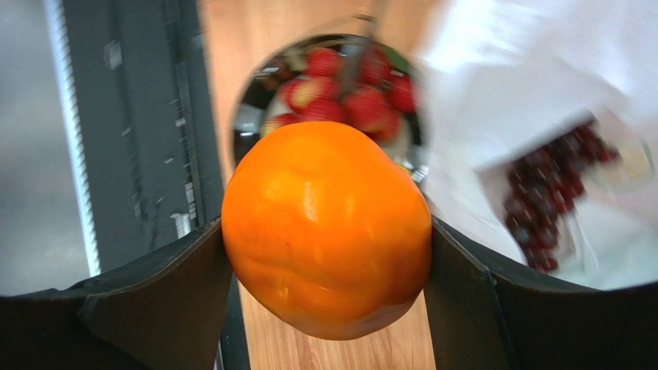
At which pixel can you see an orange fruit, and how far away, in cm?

(326, 227), 10.2 cm

